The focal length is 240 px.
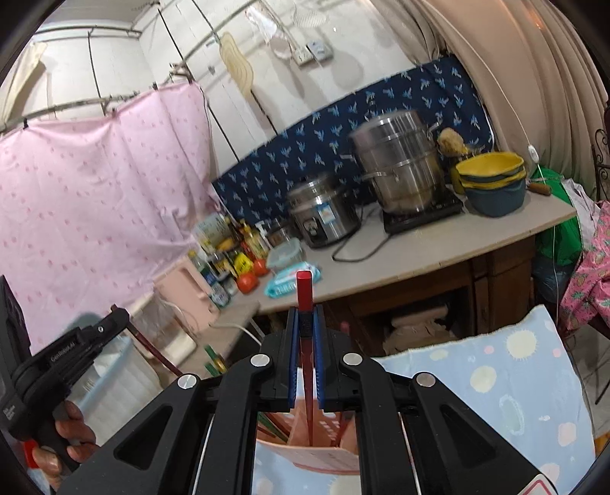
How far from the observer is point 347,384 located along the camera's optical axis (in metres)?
0.07

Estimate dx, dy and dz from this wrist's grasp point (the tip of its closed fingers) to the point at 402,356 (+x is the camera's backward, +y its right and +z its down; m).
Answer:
(-0.258, 0.178, 0.153)

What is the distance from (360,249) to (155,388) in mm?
761

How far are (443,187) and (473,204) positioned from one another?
0.12 m

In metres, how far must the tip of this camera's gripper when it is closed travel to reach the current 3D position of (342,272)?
0.59

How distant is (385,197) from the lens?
735 millimetres

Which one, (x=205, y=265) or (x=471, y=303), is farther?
(x=205, y=265)

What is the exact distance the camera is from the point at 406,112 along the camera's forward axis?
0.57 m

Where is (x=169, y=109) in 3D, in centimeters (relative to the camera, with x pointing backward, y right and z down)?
(-93.4, -74.0, -78.9)

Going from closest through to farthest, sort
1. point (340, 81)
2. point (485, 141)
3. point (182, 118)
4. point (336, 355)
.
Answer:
point (336, 355) < point (485, 141) < point (340, 81) < point (182, 118)

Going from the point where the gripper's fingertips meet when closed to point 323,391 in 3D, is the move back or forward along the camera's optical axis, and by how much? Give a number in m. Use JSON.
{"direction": "back", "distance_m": 0.063}

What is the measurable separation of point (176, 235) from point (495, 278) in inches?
52.46

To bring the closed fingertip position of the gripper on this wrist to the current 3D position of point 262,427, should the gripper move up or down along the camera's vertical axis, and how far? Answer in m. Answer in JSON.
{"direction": "down", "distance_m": 0.189}

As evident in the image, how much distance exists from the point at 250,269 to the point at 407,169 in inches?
28.67

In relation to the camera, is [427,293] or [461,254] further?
[427,293]

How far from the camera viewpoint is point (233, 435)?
4.4 cm

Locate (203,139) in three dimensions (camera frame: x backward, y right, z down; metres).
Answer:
(-1.145, -0.593, -0.670)

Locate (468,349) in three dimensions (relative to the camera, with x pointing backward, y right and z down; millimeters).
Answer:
(-310, 276, 160)

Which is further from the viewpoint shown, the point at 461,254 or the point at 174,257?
the point at 174,257

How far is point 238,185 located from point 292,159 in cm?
35.7

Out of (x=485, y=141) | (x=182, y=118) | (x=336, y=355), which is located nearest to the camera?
(x=336, y=355)

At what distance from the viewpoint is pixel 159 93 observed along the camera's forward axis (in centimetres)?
85.2

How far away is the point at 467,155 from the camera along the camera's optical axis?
65.4cm

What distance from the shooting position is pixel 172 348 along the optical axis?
62.5 cm

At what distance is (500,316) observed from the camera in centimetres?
65.4

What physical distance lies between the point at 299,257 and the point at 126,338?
2.145 ft

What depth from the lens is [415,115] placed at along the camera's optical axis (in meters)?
0.58
